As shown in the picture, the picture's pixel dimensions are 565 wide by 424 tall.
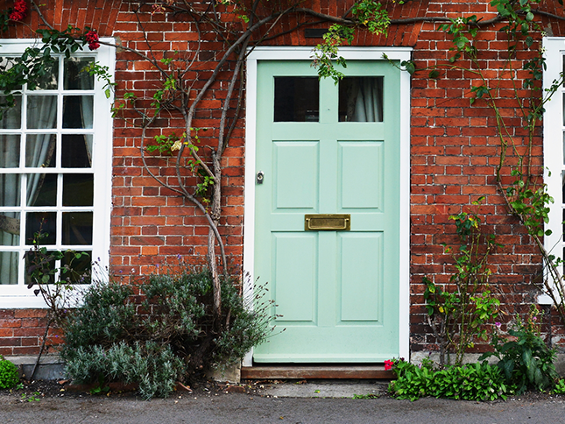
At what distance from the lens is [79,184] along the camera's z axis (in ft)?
17.4

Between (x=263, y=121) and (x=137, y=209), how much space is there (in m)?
1.20

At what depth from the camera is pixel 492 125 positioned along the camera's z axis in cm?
497

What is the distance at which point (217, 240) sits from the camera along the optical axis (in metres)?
5.01

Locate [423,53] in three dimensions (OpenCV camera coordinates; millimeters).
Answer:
(1108, -1243, 5030)

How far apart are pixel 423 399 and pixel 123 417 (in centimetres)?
205

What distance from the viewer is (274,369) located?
16.6 feet

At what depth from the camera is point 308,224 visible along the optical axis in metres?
5.10

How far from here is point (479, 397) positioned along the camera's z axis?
452 centimetres

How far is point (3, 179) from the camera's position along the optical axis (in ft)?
17.6

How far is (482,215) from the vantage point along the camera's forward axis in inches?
195

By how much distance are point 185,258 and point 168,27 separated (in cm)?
182

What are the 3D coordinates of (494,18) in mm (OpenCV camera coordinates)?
(1655, -1510, 4963)

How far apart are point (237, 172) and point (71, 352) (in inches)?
70.6

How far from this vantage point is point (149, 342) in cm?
467

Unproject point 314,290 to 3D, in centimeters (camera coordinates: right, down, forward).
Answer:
(26, 62, 513)

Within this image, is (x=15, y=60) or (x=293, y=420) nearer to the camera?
(x=293, y=420)

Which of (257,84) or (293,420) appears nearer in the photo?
(293,420)

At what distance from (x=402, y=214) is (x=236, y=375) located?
5.87 ft

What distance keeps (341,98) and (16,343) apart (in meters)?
3.18
